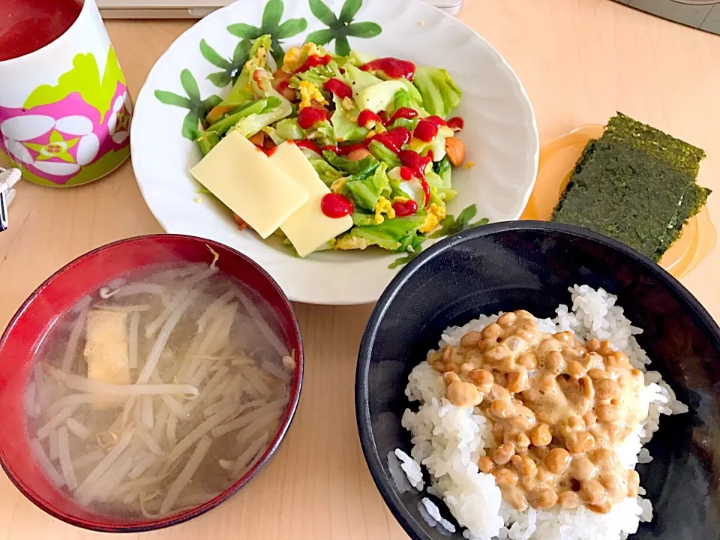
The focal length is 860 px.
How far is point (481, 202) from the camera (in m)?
0.391
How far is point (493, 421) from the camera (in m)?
0.325
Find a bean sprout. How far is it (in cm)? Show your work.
Position in the image: (121, 388)
Edge pixels: (51, 372), (198, 393)
Apparent size = √((198 - 51)² + (393 - 372)²) = 148 px
Physical size ≈ 5.8 cm
Distance = focal length · physical size / apparent size = 860 · 5.8 / 148 = 33.7 cm
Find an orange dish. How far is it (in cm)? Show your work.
Position in the image: (559, 179)
Edge pixels: (540, 160), (706, 254)
Apparent size = √((706 - 540)² + (254 - 160)²) = 191 px
Physical size ≈ 9.5 cm
Distance = focal length · physical size / apparent size = 860 · 9.5 / 191 = 42.8 cm
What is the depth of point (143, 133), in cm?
38.6
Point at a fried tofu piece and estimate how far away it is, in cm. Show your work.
Position in the image: (107, 346)
Edge pixels: (104, 310), (111, 383)
Apparent size = √((111 - 104)² + (383 - 310)²) = 73 px
Physical size ≈ 2.9 cm
Distance = focal length · physical size / apparent size = 860 · 2.9 / 73 = 34.2 cm
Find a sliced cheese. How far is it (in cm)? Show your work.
Position in the image: (250, 184)
Edge pixels: (210, 152), (289, 215)
Apparent size = √((289 - 210)² + (215 - 152)²) = 101 px
Physical size ≈ 4.6 cm
Distance = focal length · physical size / apparent size = 860 · 4.6 / 101 = 39.2 cm
